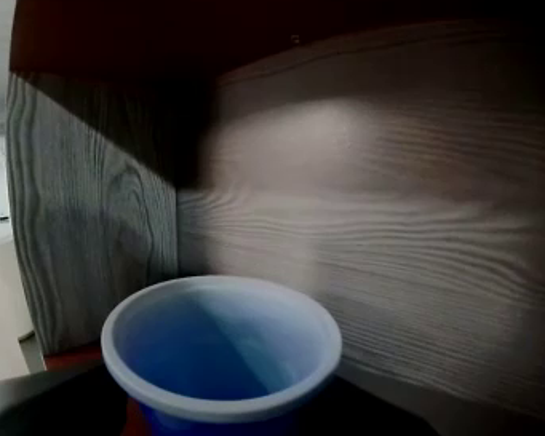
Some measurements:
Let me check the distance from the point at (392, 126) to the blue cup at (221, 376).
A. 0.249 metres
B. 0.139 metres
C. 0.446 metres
B
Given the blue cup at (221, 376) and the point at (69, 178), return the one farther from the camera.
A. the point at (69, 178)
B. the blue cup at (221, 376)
A
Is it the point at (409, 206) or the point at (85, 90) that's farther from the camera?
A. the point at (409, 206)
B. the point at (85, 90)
B
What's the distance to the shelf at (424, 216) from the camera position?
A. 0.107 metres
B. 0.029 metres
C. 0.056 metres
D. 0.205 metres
A
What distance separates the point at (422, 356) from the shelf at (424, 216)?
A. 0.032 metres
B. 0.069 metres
B
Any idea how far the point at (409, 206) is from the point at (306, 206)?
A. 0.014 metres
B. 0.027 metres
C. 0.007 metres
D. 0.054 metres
D
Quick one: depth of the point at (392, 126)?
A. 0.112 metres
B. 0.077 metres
A
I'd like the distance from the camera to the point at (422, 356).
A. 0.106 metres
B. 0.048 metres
A
